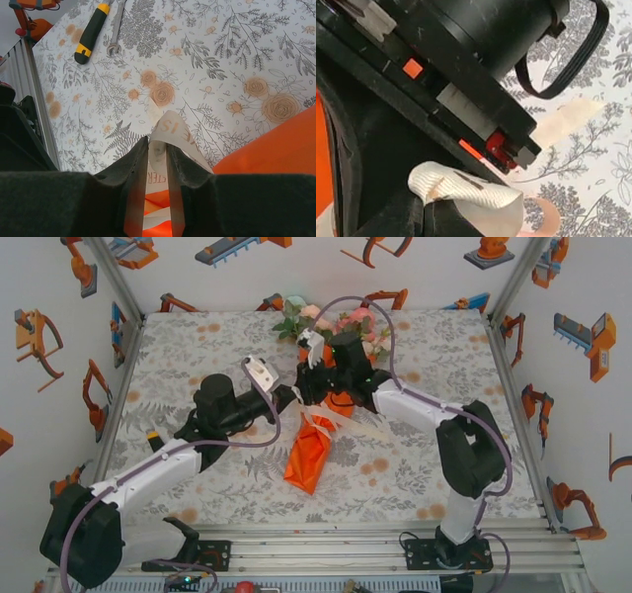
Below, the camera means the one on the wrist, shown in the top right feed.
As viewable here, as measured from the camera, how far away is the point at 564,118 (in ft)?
1.38

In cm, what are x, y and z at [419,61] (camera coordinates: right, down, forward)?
(-1.7, -1.7, 13.6)

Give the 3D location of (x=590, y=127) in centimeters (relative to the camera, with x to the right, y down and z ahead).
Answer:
(10.6, 0.9, 42.1)

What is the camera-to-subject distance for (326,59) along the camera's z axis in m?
0.12

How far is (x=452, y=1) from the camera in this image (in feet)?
0.46

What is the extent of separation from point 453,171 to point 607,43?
1.274ft

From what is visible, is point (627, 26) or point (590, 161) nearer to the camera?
point (590, 161)

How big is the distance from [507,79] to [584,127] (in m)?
0.09

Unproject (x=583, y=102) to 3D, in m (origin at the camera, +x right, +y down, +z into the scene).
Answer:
(0.101, -0.015, 0.430)

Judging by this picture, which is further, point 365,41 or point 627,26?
point 627,26

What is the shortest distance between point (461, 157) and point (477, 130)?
1.2cm

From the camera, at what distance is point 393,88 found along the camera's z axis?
13.1cm

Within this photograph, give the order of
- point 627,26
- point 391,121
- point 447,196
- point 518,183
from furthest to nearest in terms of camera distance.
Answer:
point 627,26 → point 518,183 → point 391,121 → point 447,196

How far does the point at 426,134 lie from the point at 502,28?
42 mm

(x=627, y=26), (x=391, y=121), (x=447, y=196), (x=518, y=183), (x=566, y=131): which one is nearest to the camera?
(x=447, y=196)

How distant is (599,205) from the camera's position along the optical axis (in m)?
0.38

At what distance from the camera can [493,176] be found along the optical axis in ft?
0.53

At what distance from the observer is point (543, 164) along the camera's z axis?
39.7 cm

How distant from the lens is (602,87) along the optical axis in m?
0.45

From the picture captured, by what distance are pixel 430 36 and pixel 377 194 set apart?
6.2 centimetres

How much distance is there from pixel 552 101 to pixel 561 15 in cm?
28.3

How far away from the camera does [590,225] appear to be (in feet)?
1.20

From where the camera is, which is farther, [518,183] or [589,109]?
[589,109]
